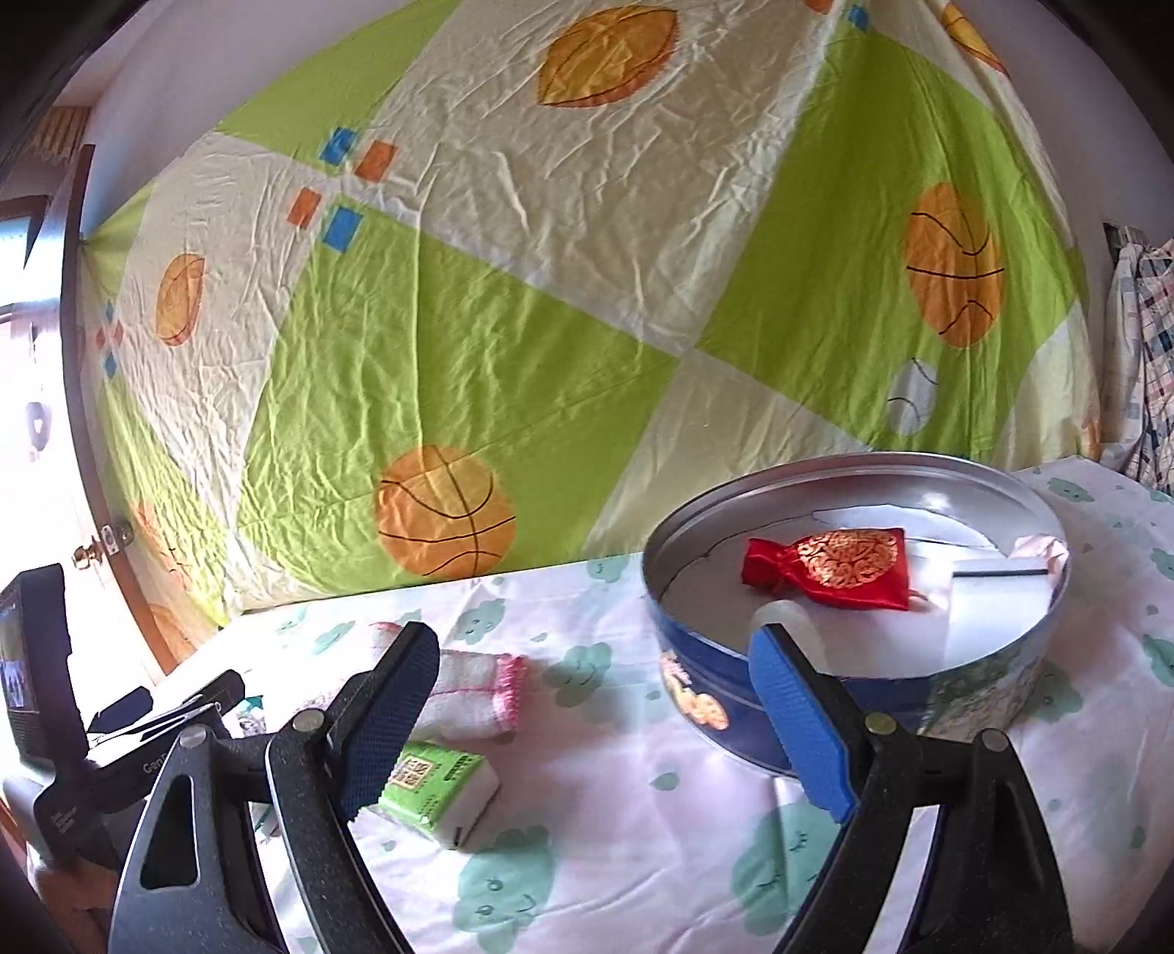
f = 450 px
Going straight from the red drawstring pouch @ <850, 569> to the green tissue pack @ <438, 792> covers 25.8 centimetres.
